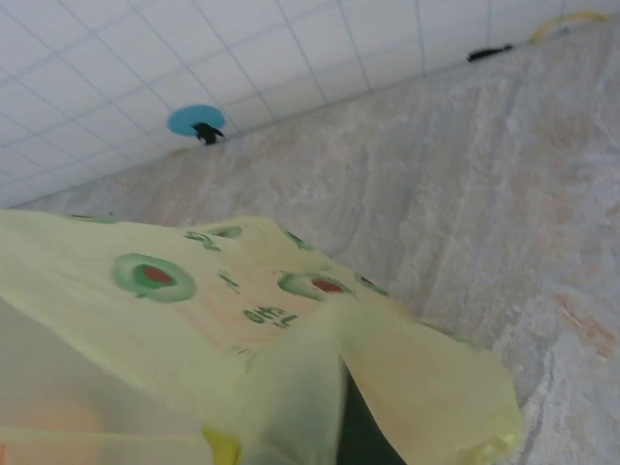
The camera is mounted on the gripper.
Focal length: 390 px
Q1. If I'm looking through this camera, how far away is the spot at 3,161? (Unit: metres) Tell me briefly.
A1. From the lens, the spot at 3,161 is about 0.635 m away.

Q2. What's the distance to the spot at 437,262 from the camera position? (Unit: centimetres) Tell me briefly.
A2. Along the camera's viewing axis, the spot at 437,262 is 36.8 cm out.

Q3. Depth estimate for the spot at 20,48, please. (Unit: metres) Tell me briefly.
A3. In camera coordinates, the spot at 20,48 has a depth of 0.446 m.

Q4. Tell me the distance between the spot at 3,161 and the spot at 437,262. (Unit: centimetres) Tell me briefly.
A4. The straight-line distance between the spot at 3,161 and the spot at 437,262 is 69.2 cm.

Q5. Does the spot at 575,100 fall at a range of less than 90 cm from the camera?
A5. yep

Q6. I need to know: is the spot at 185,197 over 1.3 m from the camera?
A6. nope

